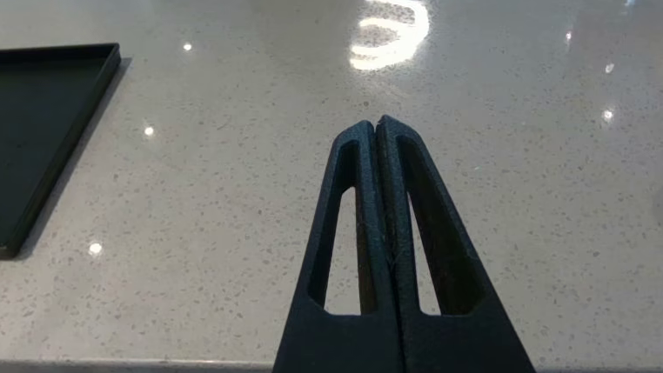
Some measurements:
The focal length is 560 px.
- Pick the farther one: pixel (565,206) or pixel (74,109).
- Pixel (74,109)
- Depth of pixel (573,92) from the viewer in millimeters? A rough figure will do. Write numbers in words.
- Four hundred forty-eight millimetres
- Pick the nearer of pixel (532,126) and pixel (422,43).
- Pixel (532,126)
- what is distance of pixel (320,108) to the camera
In millimeters, please. A rough figure will do. Write numbers in words.
- Four hundred fifty-five millimetres
